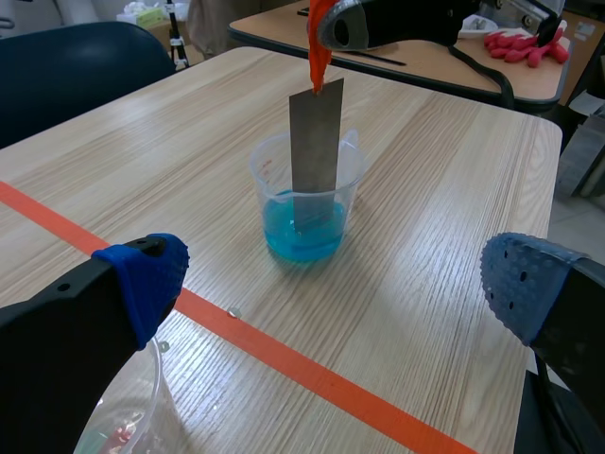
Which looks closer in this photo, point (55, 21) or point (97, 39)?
point (97, 39)

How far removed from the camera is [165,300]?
100 mm

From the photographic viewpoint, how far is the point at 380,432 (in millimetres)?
238

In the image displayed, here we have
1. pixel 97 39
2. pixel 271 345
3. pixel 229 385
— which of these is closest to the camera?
pixel 229 385

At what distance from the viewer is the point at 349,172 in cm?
32.9

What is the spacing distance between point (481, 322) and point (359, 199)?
0.18 meters

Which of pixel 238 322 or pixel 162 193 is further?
pixel 162 193

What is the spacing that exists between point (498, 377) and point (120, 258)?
27.5cm

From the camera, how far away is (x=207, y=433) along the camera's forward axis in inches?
9.25

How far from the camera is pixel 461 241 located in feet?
1.20

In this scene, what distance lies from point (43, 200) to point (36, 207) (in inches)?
0.46

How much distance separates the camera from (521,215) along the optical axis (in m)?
0.40

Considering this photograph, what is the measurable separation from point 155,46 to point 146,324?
70.0 cm

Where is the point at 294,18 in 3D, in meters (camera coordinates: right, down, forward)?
(-0.027, -0.526, 0.896)

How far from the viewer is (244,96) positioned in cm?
59.1

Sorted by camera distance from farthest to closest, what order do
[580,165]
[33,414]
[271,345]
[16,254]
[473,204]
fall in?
1. [580,165]
2. [473,204]
3. [16,254]
4. [271,345]
5. [33,414]

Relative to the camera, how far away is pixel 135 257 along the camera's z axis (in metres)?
0.09

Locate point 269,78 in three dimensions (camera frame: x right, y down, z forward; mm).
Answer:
(-62, -272, 644)

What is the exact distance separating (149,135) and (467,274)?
1.401ft

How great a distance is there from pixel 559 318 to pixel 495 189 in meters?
0.39

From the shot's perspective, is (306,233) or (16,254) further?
(16,254)

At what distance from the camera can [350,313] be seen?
301mm

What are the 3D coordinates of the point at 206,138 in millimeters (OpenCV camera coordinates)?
(-132, -128, 494)
